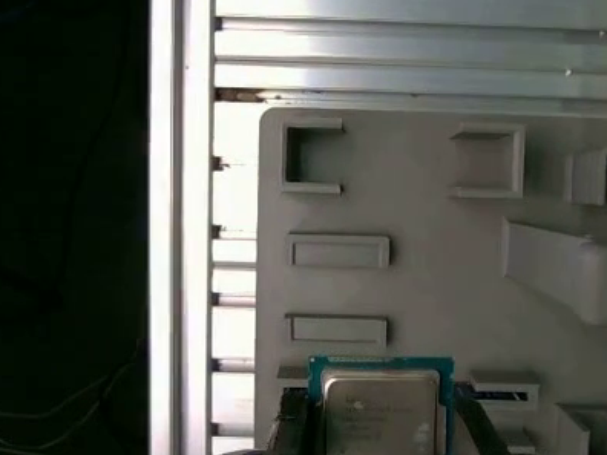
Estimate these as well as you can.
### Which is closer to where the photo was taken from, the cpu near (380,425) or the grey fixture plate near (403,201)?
The cpu.

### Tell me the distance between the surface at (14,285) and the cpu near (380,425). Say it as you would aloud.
One thousand two hundred thirty-seven millimetres.

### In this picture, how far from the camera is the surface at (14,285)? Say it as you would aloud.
One thousand two hundred thirty-nine millimetres.

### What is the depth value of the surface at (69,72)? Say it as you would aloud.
One thousand one hundred ninety-three millimetres.

